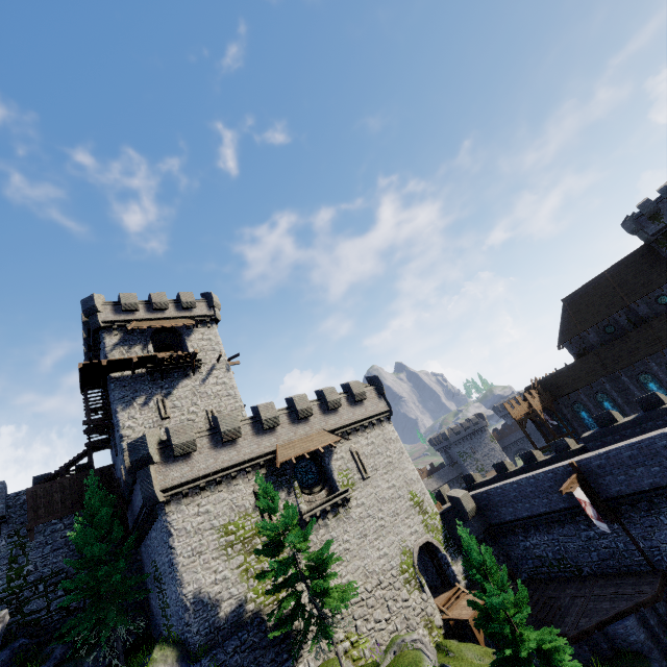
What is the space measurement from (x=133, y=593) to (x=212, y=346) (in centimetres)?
1915

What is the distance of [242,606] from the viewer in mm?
18203

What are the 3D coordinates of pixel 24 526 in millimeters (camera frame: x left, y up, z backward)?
(23294, -14574, -25141)

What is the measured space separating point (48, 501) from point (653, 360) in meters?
60.9

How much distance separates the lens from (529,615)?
72.6 ft

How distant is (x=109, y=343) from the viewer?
28203 mm

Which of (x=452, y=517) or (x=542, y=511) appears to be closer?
(x=542, y=511)

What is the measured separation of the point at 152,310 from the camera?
31.4 meters

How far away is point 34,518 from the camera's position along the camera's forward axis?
84.0 feet

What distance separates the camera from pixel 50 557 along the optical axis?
24891 millimetres

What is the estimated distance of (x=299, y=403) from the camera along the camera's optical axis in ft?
86.2

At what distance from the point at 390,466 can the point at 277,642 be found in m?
14.1

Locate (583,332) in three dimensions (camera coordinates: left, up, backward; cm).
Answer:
(-3370, 7, -4503)

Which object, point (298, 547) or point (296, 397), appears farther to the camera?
point (296, 397)

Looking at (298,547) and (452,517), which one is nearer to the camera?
(298,547)

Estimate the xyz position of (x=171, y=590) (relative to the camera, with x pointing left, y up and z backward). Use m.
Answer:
(8.73, -13.84, -17.97)

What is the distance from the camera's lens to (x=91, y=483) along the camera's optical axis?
24.3 meters

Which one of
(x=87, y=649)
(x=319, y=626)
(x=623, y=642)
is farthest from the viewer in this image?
(x=87, y=649)

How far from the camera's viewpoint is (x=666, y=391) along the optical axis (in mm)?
37219

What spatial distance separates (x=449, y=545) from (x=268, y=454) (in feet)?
54.1

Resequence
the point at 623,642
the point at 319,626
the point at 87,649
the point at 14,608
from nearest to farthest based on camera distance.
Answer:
the point at 319,626 → the point at 623,642 → the point at 87,649 → the point at 14,608

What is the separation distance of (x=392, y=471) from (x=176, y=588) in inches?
666

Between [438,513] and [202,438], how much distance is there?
2009cm
